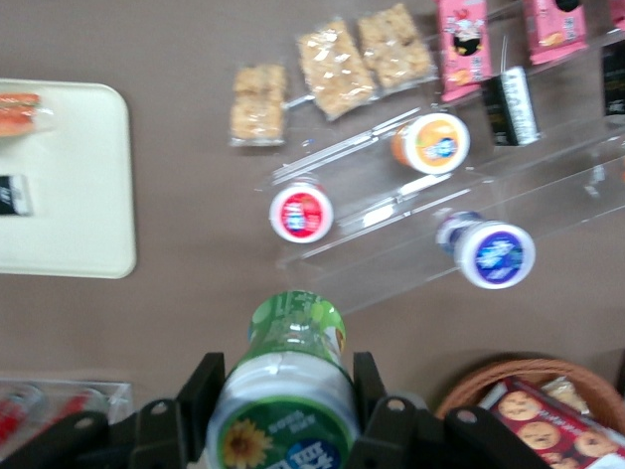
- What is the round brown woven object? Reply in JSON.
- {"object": "basket"}
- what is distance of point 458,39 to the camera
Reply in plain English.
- Estimated at 16.8 inches.
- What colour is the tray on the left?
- The tray on the left is white.
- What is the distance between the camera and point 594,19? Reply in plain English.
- Roughly 18.6 inches.
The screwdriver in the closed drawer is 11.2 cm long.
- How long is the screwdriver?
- The screwdriver is 11.2 cm long.
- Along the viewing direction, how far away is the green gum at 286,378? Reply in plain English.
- About 4.9 inches from the camera.
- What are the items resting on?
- A grey-brown tabletop
